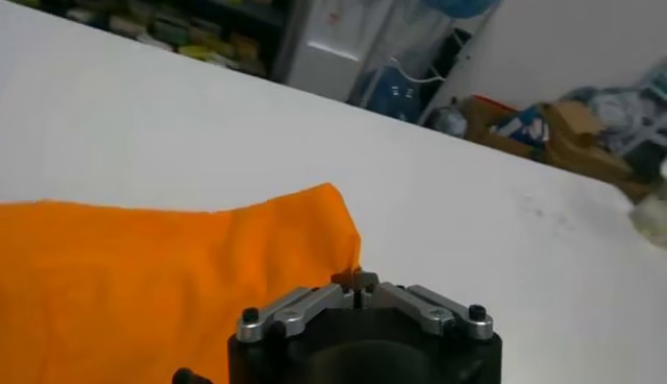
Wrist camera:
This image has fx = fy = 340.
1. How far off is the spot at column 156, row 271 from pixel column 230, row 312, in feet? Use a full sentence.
In the real scene, pixel column 230, row 312 and the spot at column 156, row 271 are separated by 0.2 ft, point to point.
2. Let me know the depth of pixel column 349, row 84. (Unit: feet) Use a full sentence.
The distance from the camera to pixel column 349, row 84 is 5.3 ft.
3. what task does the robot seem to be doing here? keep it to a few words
handling or folding a cloth
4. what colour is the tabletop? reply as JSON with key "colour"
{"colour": "white"}
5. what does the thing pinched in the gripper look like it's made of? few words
soft cloth
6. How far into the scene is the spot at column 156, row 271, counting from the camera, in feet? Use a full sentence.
Measured from the camera, the spot at column 156, row 271 is 0.9 ft away.
